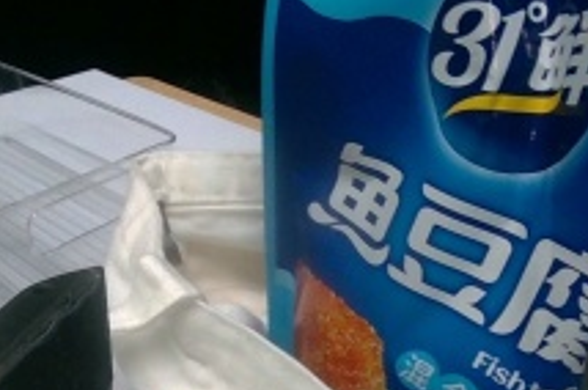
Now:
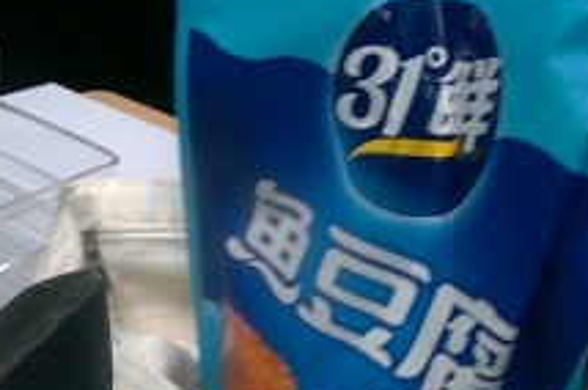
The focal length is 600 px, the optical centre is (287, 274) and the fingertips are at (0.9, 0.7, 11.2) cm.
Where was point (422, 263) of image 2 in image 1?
[518, 220]
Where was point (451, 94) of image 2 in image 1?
[553, 49]
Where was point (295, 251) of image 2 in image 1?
[383, 212]
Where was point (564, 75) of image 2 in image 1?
out of view
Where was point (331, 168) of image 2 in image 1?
[424, 127]
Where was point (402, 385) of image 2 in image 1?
[498, 342]
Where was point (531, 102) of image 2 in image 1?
out of view
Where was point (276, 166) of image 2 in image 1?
[364, 128]
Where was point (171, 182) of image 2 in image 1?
[241, 154]
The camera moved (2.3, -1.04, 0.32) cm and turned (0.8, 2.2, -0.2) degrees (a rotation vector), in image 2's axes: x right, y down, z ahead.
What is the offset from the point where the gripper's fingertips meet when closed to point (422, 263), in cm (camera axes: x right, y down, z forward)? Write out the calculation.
Match in image 1: (518, 220)
Lens distortion: small
Without the rotation = (518, 220) rotated by (-0.8, -2.2, 0.2) degrees = (492, 230)
Parallax in x = 492 − 422 = 70 px
Pixels from centre = 492 − 287 = 205 px
Depth = (focal length × move right − pixels from centre × move ahead) ÷ parallax = (600 × 2.3 − 205 × 0.32) ÷ 70 = (1380 − 65.6) ÷ 70 = 1314.4 ÷ 70 = 18.8 cm
Right of the camera = (x − centre x) × depth ÷ focal length = (422 − 287) × 18.8 ÷ 600 = 4.2 cm
Down from the camera = (y − centre y) × depth ÷ focal length = (263 − 274) × 18.8 ÷ 600 = -0.3 cm
Offset = (right, down, depth) − fingertips = (4.2, -0.3, 18.8) − (0.9, 0.7, 11.2) = (3.3, -1.0, 7.6) cm
If I closed now, would that point be between the fingertips? no
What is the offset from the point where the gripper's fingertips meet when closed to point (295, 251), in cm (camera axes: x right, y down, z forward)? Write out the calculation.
Match in image 1: (383, 212)
Lens distortion: small
Without the rotation = (383, 212) rotated by (-0.8, -2.2, 0.2) degrees = (360, 221)
Parallax in x = 360 − 295 = 65 px
Pixels from centre = 360 − 287 = 73 px
Depth = (focal length × move right − pixels from centre × move ahead) ÷ parallax = (600 × 2.3 − 73 × 0.32) ÷ 65 = (1380 − 23.36) ÷ 65 = 1356.64 ÷ 65 = 20.9 cm
Right of the camera = (x − centre x) × depth ÷ focal length = (295 − 287) × 20.9 ÷ 600 = 0.3 cm
Down from the camera = (y − centre y) × depth ÷ focal length = (251 − 274) × 20.9 ÷ 600 = -0.8 cm
Offset = (right, down, depth) − fingertips = (0.3, -0.8, 20.9) − (0.9, 0.7, 11.2) = (-0.6, -1.5, 9.7) cm
If I closed now, would that point be between the fingertips? no
